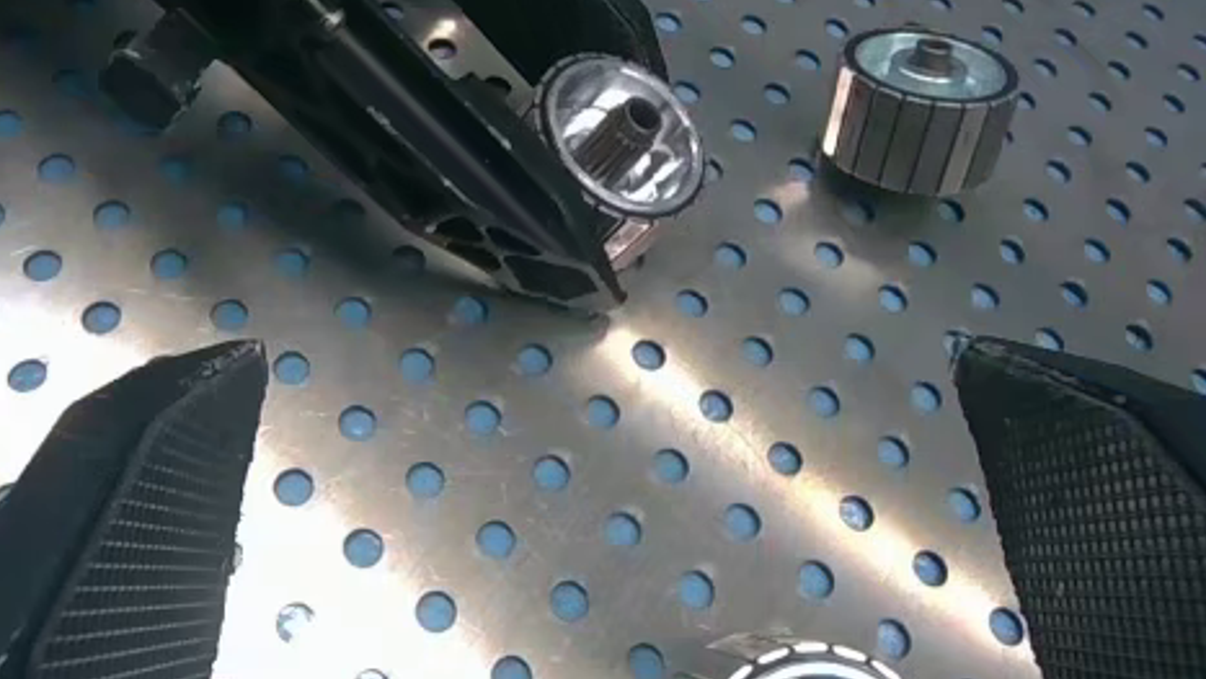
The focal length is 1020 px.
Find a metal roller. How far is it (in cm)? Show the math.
Pixel: (923, 99)
Opposite edges: (834, 90), (1004, 134)
Size in pixels = √((1004 − 834)² + (134 − 90)²) = 176 px
Real size ≈ 3.6 cm
Distance = focal length × real size ÷ size in pixels = 1020 × 3.6 ÷ 176 = 20.9 cm
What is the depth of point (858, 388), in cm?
20.6
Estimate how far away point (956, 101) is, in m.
0.207
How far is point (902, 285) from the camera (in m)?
0.222
